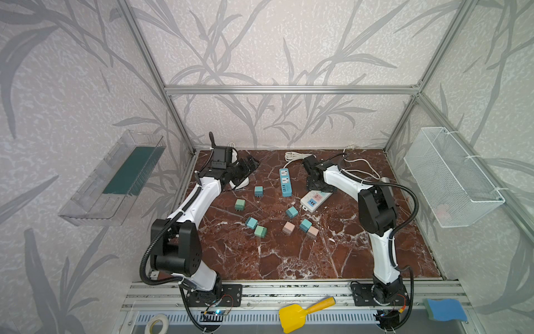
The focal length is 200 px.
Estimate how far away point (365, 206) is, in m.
0.565
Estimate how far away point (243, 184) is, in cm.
106.9
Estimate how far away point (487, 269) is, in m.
0.683
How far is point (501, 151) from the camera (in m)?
0.640
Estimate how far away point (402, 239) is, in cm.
90.3
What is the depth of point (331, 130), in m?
1.197
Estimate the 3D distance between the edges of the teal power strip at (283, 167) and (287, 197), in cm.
16.7
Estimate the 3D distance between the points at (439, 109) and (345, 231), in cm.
66.9
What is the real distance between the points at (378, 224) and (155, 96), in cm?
104.1
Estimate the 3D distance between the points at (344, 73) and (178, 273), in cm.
97.2
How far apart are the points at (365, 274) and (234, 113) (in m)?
0.969
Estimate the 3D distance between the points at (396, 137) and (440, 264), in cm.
66.1
